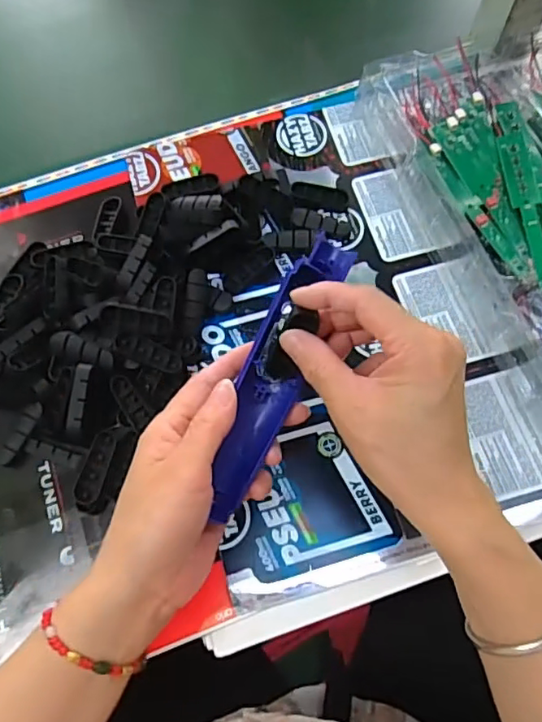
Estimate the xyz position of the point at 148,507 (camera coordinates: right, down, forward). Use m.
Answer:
(-0.060, 0.071, 0.271)

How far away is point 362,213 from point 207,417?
243 mm

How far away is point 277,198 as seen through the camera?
449 mm

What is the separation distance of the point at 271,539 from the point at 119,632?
0.11 meters

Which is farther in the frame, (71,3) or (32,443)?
(71,3)

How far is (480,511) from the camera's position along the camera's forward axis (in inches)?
10.57

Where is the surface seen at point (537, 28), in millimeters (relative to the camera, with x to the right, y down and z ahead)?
(231, -289, 480)

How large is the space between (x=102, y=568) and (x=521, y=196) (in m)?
0.38

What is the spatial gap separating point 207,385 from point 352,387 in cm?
8.4

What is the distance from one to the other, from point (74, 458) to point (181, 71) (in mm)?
416

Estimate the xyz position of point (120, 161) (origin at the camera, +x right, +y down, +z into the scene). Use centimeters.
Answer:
(-12.7, -16.9, 46.8)

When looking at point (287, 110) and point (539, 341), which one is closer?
point (539, 341)

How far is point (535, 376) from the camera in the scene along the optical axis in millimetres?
385

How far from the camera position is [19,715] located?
26.5 centimetres

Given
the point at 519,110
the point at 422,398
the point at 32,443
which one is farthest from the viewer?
the point at 519,110

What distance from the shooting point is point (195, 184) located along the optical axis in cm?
45.3

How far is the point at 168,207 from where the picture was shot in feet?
1.42

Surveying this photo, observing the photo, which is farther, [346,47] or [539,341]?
[346,47]

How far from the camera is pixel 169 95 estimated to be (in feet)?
1.86

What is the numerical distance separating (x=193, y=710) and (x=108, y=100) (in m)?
0.64

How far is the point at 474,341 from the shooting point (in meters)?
0.41

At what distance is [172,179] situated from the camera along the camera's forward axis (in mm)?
463

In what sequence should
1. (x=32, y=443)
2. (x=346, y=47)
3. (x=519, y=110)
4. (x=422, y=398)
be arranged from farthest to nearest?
1. (x=346, y=47)
2. (x=519, y=110)
3. (x=32, y=443)
4. (x=422, y=398)
